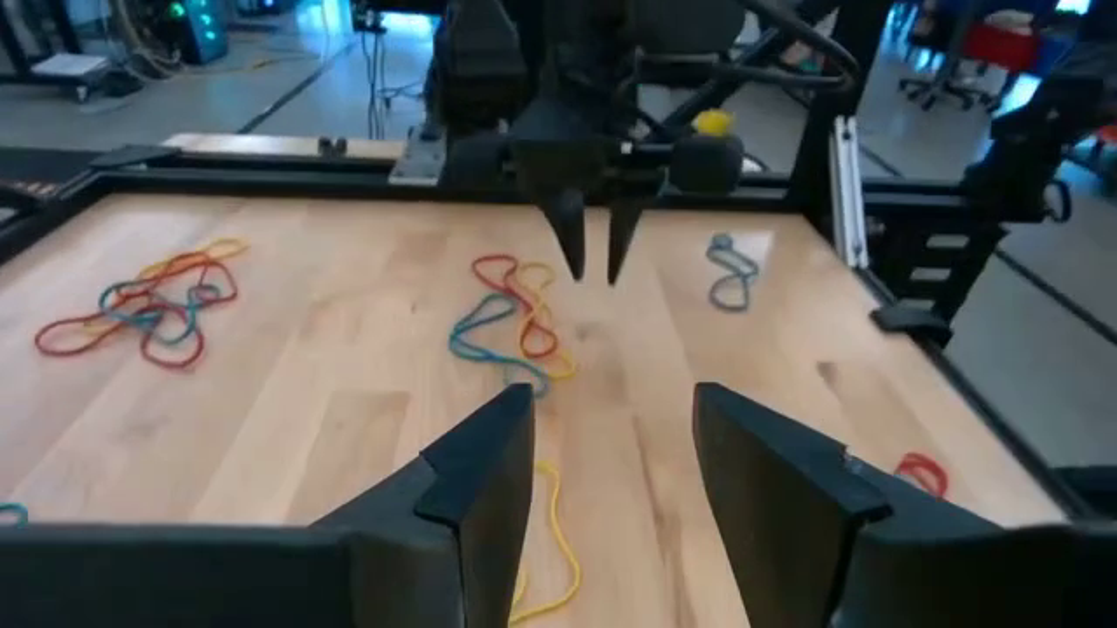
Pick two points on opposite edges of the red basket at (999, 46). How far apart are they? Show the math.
Real size ≈ 45.4 cm
Edges: (966, 40), (1037, 56)
Apparent size = sqrt((1037 - 966)^2 + (56 - 40)^2) = 73 px
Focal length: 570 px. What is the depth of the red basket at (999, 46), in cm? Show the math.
Depth = focal length * real size / apparent size = 570 * 45.4 / 73 = 354.5 cm
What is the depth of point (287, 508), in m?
0.29
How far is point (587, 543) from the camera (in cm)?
28.0
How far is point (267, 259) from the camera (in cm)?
47.8
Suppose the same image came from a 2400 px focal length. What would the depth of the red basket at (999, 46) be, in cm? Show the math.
Depth = focal length * real size / apparent size = 2400 * 45.4 / 73 = 1492.6 cm
